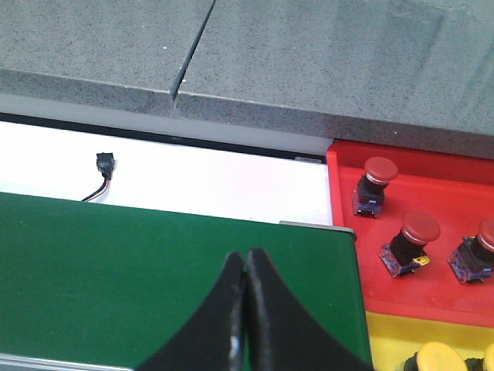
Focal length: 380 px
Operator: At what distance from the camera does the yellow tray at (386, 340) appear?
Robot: 37.8 cm, roughly.
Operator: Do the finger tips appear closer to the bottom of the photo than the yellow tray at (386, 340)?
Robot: No.
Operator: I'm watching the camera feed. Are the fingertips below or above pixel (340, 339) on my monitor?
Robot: The fingertips appear above pixel (340, 339) in the image.
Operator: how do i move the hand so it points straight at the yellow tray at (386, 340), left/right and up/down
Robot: 13.5 cm right and 21.2 cm down.
